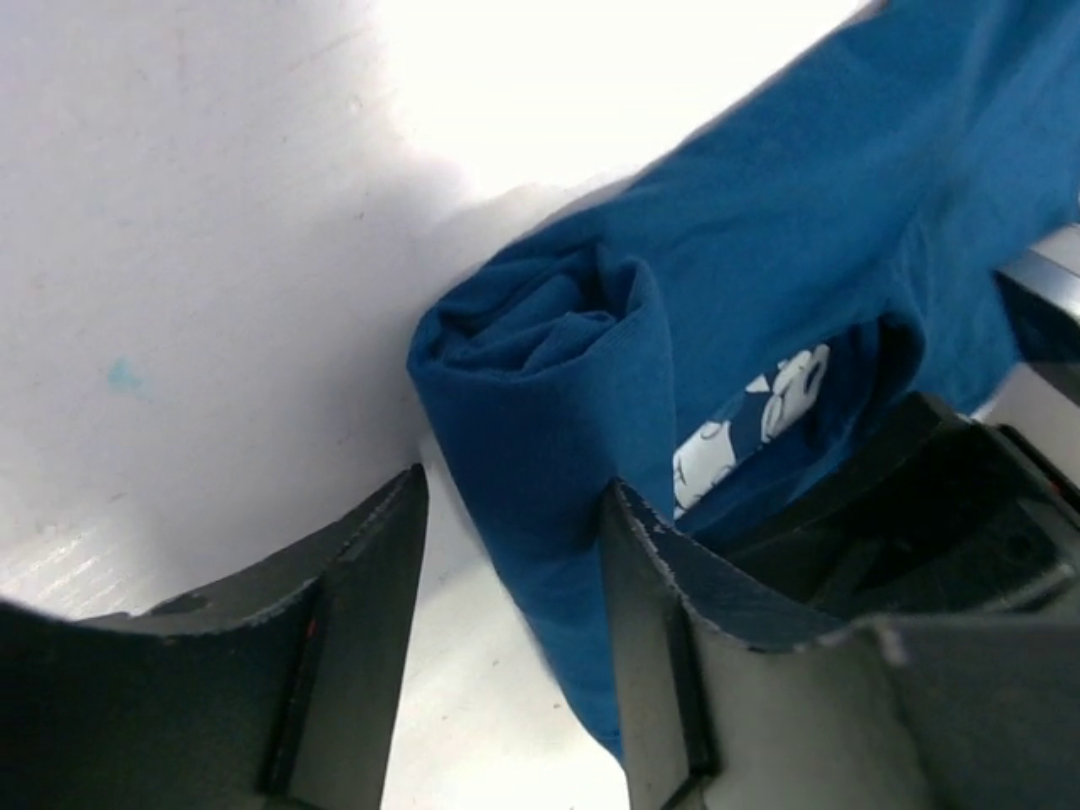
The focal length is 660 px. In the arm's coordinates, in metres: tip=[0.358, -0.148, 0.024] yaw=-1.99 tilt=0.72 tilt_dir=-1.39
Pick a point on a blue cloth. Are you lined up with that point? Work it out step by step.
Blue cloth: at (841, 218)
Spot straight below the gripper: (511, 487)
Gap right in the image ≈ 0.114 m
Gap up in the image ≈ 0.046 m
Image right, in the arm's axes = (cos(yaw), sin(yaw)) = (cos(-1.99), sin(-1.99)) = (-0.407, -0.913)
Image up, in the arm's axes = (-sin(yaw), cos(yaw)) = (0.913, -0.407)
Move = gap right · image right + gap up · image up = 0.114 · (-0.407, -0.913) + 0.046 · (0.913, -0.407) = (-0.004, -0.123) m
Target = tip + move = (0.358, -0.148) + (-0.004, -0.123) = (0.354, -0.271) m
Distance to move = √((-0.004)² + (-0.123)²) = 0.123 m
Lined up (within 0.02 m)? 0.123 ≥ 0.02, so no
